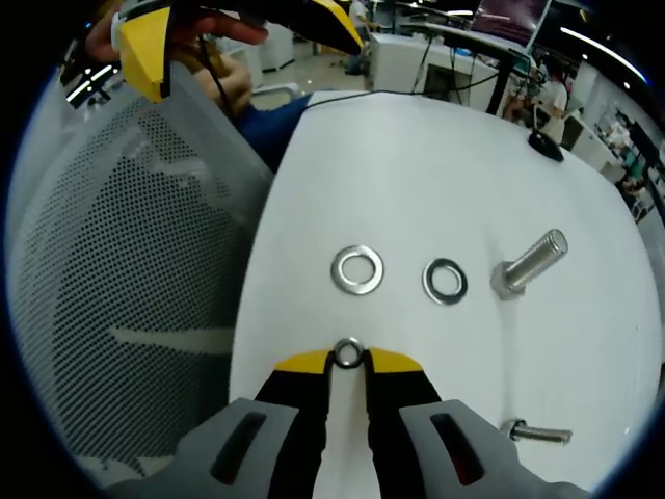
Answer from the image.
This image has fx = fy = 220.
<question>Distance of the tabletop near (416, 156) relative to point (400, 142)? A rough figure will do.</question>
<answer>About 30 millimeters.</answer>
<question>Give a pixel on a large washer, and its distance along the optical axis in mm.</question>
<answer>(357, 269), 151 millimeters</answer>
<question>Find a small washer. Give the pixel, then the depth in mm.</question>
<answer>(346, 351), 124 millimeters</answer>
